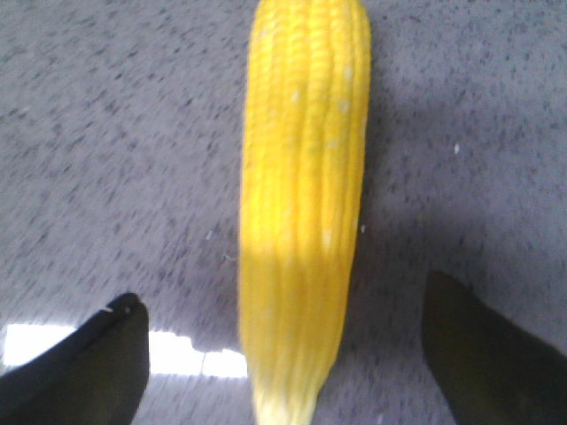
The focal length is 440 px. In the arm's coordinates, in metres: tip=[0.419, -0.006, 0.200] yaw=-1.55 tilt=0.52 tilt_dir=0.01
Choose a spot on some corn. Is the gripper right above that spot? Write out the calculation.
Corn: at (306, 114)
Where the gripper would land: (290, 308)
Gap right in the image ≈ 0.007 m
Gap up in the image ≈ 0.071 m
Image right, in the arm's axes = (cos(yaw), sin(yaw)) = (cos(-1.55), sin(-1.55)) = (0.021, -1.000)
Image up, in the arm's axes = (-sin(yaw), cos(yaw)) = (1.000, 0.021)
Move = gap right × image right + gap up × image up = 0.007 × (0.021, -1.000) + 0.071 × (1.000, 0.021) = (0.071, -0.006) m
New position = tip + move = (0.419, -0.006) + (0.071, -0.006) = (0.490, -0.012) m
Distance to move = √(0.071² + (-0.006)²) = 0.071 m
Lined up (within 0.02 m)? 0.071 ≥ 0.02, so no
